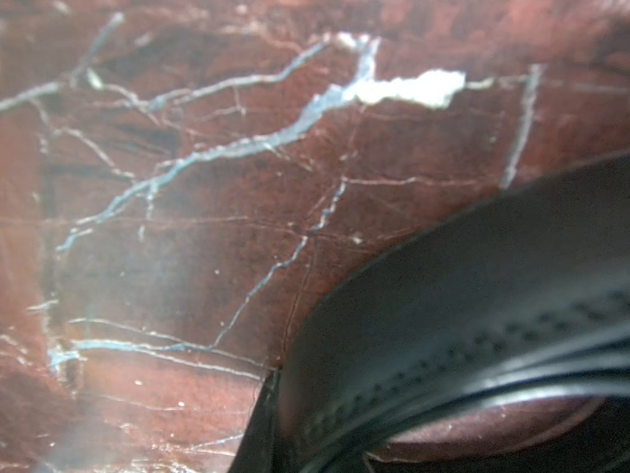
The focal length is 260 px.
Between point [250, 420] and point [108, 62], the one that lies farther from the camera is point [250, 420].
In this image, the depth of point [321, 277] is roughly 7.5 cm.
From the viewpoint of this photo, point [306, 203] is 6.5 cm away.
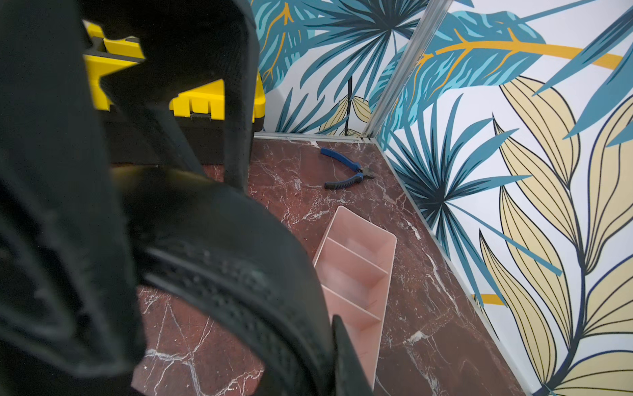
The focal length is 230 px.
Between point [163, 135] and point [174, 386], the one that lies farther from the camera is point [174, 386].
In this image, the depth of point [431, 199] is roughly 58.4 cm.
From the viewpoint of this photo, point [184, 163] is 10.4 cm away.
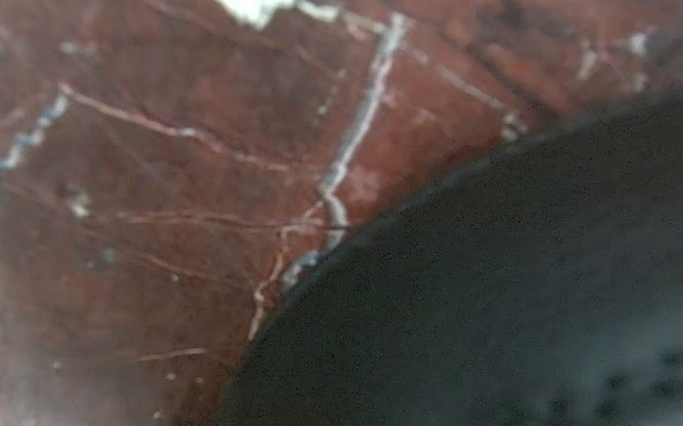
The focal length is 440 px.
In this image, the depth of point [234, 239] is roughly 6.5 cm.
From the viewpoint of this photo, point [184, 324] is 7.0 cm away.
